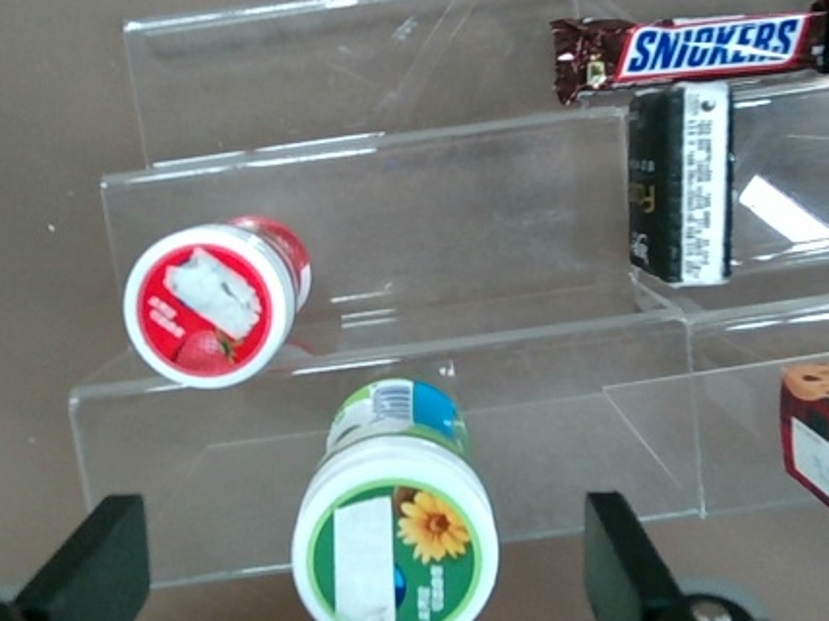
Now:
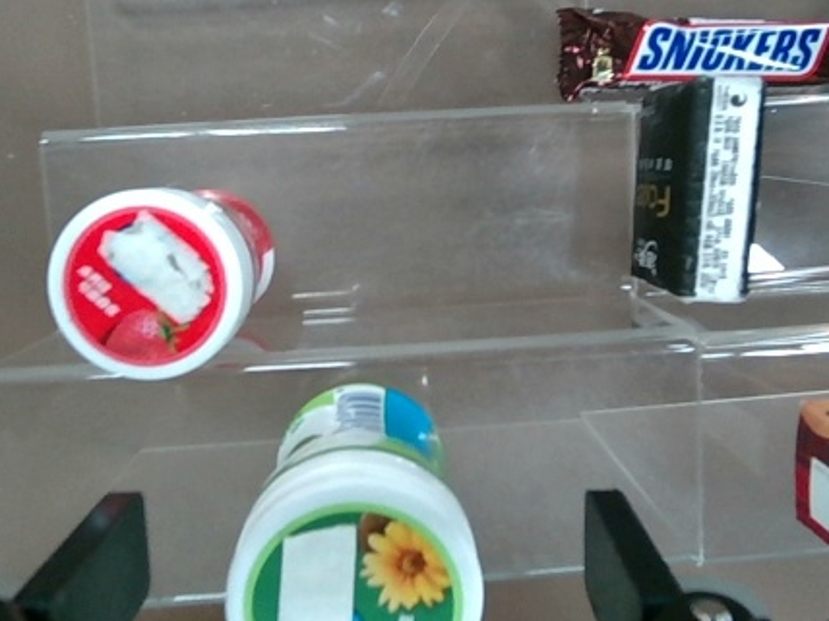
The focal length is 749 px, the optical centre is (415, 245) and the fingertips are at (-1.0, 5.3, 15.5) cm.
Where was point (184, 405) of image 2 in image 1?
[245, 406]
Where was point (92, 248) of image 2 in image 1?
[158, 282]
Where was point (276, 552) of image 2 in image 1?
[328, 521]
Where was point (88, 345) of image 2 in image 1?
[161, 362]
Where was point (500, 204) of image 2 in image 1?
[508, 208]
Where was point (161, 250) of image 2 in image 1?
[215, 279]
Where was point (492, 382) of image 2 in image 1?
[506, 369]
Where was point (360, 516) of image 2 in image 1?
[394, 489]
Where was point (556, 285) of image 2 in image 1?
[564, 276]
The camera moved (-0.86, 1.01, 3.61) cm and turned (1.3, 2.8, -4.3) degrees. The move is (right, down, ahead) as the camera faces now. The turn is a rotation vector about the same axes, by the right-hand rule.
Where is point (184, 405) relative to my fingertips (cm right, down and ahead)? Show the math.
Match in image 1: (245, 406)
Lens distortion: small
With the camera's turn undone = (245, 406) rotated by (-1.3, -2.8, 4.3) degrees = (193, 411)
Shift in x = 193 - 184 = 9 px, too small to triangulate
Depth by eye ≈ 24.2 cm
Right of the camera = (x - centre x) × depth / focal length = (184 - 415) × 24.2 / 749 = -7.5 cm
Down from the camera = (y - centre y) × depth / focal length = (405 - 245) × 24.2 / 749 = 5.2 cm
From the fingertips = (right, down, depth) - fingertips = (-7.5, 5.2, 24.2) - (-1.0, 5.3, 15.5) = (-6.5, -0.1, 8.7) cm
Would closing now pinch that exact spot? no
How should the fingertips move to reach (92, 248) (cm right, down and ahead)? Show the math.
Match in image 1: (158, 282)
Lens distortion: small
With the camera's turn undone = (158, 282) rotated by (-1.3, -2.8, 4.3) degrees = (113, 279)
Shift in y = 279 - 248 = 31 px
Pixels from centre = 279 - 245 = 34 px
Depth = (focal length × move down - pixels from centre × move ahead) / shift = (749 × 1.01 - 34 × 3.61) / 31 = (756.49 - 122.74) / 31 = 633.75 / 31 = 20.4 cm
Right of the camera = (x - centre x) × depth / focal length = (92 - 415) × 20.4 / 749 = -8.8 cm
Down from the camera = (y - centre y) × depth / focal length = (248 - 245) × 20.4 / 749 = 0.1 cm
From the fingertips = (right, down, depth) - fingertips = (-8.8, 0.1, 20.4) - (-1.0, 5.3, 15.5) = (-7.8, -5.2, 4.9) cm
Would closing now pinch that exact spot? no
